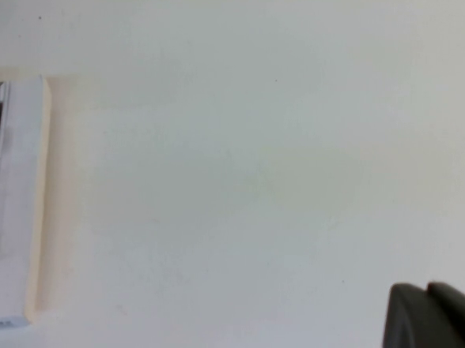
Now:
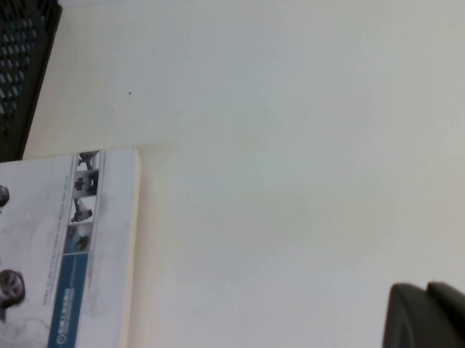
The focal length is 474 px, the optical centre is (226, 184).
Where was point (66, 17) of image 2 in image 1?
out of view
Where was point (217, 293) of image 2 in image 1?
[135, 233]
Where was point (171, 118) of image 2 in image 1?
[86, 47]
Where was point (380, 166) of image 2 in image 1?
[304, 104]
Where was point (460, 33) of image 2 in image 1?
out of view
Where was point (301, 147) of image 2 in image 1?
[226, 83]
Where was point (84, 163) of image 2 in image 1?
out of view
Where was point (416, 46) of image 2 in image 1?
out of view
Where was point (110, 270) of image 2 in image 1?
[16, 209]
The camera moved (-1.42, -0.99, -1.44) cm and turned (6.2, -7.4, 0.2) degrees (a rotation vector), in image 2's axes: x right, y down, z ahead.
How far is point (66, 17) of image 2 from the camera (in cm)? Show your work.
Match in image 1: out of view, so can't triangulate
Depth ≈ 57.9 cm
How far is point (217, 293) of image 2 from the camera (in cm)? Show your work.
Match in image 1: (135, 233)
Lens distortion: small
Corrected for the turn = (135, 233) rotated by (-6.2, 7.4, -0.2) degrees = (197, 285)
Shift in x = 197 − 217 = -20 px
Pixels from centre = 197 − 226 = -29 px
Depth = (focal length × move right − pixels from centre × move ahead) / shift = (474 × (-1.42) − (-29) × (-1.44)) / (-20) = (-673.08 − 41.76) / (-20) = -714.84 / (-20) = 35.7 cm
